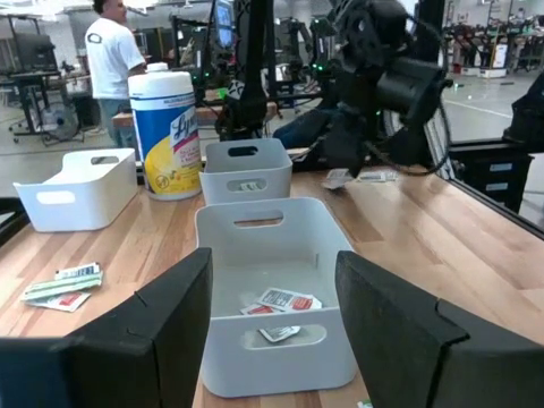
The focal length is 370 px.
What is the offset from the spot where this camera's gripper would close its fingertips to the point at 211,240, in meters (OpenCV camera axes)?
(-0.075, 0.024, 0.320)

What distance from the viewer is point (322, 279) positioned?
41.8 centimetres

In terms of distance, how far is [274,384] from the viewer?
0.917 ft

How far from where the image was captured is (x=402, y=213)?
57.4 cm

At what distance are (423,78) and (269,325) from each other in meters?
0.36

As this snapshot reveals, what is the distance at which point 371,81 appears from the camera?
493mm

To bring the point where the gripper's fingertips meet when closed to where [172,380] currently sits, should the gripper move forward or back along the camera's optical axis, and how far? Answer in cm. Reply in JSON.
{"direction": "back", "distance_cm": 4.4}

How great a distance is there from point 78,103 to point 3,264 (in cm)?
431.7

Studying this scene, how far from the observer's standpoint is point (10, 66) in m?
4.54

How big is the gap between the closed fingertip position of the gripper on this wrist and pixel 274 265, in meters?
0.34

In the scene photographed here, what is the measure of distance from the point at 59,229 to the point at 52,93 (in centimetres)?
447.9

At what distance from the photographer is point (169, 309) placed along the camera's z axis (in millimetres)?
67

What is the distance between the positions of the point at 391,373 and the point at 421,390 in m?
0.01

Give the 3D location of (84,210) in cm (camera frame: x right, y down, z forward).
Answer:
(-30.1, 1.0, 56.7)

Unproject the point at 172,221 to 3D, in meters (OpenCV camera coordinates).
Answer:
(-0.164, 0.029, 0.597)

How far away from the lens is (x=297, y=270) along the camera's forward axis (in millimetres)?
439

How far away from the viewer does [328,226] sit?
1.253 ft

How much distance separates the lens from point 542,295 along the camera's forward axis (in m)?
0.38

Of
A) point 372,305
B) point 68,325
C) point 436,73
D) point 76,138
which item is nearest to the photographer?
point 372,305

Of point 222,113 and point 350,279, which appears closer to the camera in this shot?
point 350,279

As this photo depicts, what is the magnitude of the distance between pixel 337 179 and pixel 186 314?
63.6cm

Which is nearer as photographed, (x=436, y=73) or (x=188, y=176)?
(x=436, y=73)

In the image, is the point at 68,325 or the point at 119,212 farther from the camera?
the point at 119,212

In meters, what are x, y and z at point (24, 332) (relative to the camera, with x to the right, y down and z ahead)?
(-0.257, 0.133, 0.359)

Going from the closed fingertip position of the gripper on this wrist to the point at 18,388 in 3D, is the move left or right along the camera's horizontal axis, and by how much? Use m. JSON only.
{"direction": "left", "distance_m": 0.027}

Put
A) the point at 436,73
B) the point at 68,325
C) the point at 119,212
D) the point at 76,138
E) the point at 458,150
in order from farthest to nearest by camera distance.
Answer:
the point at 76,138 > the point at 458,150 > the point at 119,212 > the point at 436,73 > the point at 68,325

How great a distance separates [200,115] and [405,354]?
0.69m
